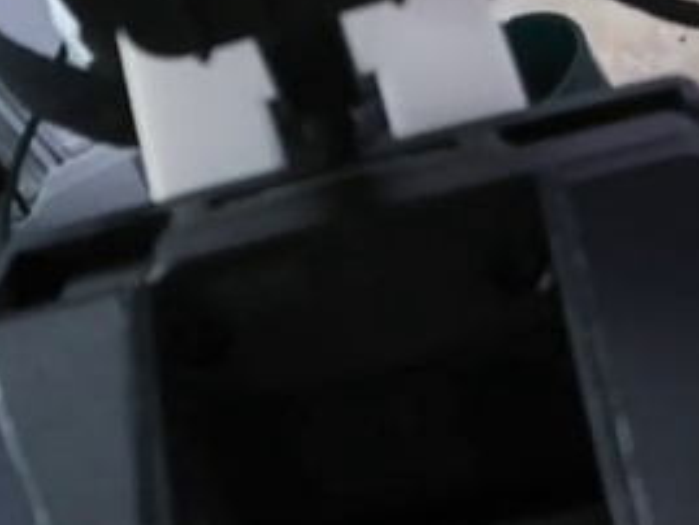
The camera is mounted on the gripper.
distance between the spot at column 310, row 378 and the spot at column 658, row 102 (inches)	2.3
distance between the spot at column 92, row 224 and the spot at column 185, row 1 (inches)	1.8
distance between the spot at column 165, row 6 and the spot at column 154, row 222 (inches)	1.6
the spot at column 165, row 6 or the spot at column 92, row 224 in front	spot at column 165, row 6
distance camera to the spot at column 658, row 102 (inches)	6.8
the spot at column 310, row 378 depth value (inches)	6.4
camera-to-spot at column 185, row 1 distance (inches)	5.6
